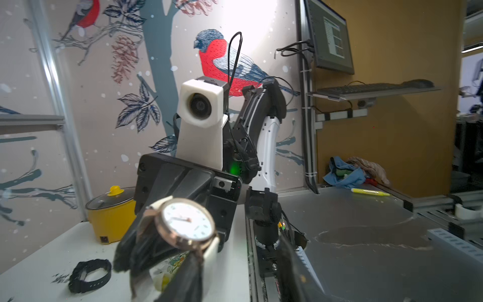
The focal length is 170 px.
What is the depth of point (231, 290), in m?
0.36
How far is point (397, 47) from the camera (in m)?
0.75
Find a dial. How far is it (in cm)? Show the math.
Position in the image: (187, 220)
Opposite edges: (165, 207), (211, 235)
Span in pixels = √((211 − 165)² + (235 − 207)²) = 54 px
Physical span ≈ 2.6 cm
Depth = focal length × physical span / span in pixels = 170 × 2.6 / 54 = 8.2 cm
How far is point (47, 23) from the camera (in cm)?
66.4
